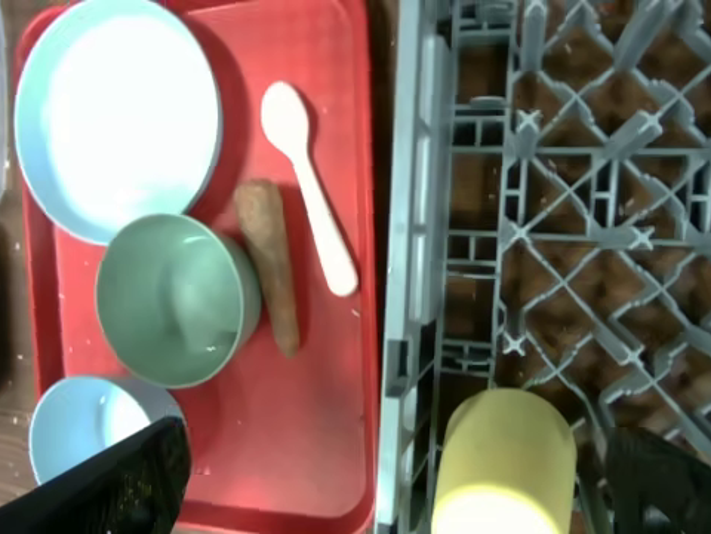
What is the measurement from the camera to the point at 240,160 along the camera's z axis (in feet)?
1.186

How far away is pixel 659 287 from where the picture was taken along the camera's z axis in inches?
10.55

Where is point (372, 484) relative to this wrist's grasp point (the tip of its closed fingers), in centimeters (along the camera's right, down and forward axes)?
(0.5, 11.9, 24.5)

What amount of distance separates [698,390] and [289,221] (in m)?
0.286

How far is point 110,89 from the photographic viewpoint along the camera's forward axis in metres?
0.394

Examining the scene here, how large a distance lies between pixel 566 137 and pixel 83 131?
369 millimetres

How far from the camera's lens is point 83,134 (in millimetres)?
405

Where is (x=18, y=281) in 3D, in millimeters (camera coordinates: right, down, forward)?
(-293, 12, 443)

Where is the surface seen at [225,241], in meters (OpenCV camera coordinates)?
(-0.086, -0.017, 0.331)

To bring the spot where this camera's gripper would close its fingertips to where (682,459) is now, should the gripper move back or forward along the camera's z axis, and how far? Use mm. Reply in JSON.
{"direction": "back", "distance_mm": 25}

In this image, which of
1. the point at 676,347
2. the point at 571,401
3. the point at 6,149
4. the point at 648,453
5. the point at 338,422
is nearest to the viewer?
the point at 648,453

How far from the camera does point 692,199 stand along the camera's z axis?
0.258m

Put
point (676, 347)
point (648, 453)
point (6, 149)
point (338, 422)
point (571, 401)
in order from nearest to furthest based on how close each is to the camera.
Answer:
point (648, 453)
point (676, 347)
point (571, 401)
point (338, 422)
point (6, 149)

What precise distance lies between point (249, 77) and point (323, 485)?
303 millimetres

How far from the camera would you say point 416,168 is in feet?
0.838

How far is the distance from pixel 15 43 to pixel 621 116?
0.480m

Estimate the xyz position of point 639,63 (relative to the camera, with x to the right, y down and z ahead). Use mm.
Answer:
(168, -121, 268)

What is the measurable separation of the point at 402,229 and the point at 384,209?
107mm

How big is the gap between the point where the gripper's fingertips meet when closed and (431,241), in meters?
0.186

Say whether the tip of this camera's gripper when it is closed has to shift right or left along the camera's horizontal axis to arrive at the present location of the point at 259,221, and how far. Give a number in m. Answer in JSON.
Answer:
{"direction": "left", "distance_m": 0.071}

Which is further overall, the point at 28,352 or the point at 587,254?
the point at 28,352

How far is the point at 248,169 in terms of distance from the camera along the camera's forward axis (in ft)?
1.181

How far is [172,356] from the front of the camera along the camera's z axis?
37.3cm

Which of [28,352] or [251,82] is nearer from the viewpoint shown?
[251,82]

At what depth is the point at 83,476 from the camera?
70mm

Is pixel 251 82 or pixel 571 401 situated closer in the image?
pixel 571 401

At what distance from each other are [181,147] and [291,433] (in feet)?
0.753
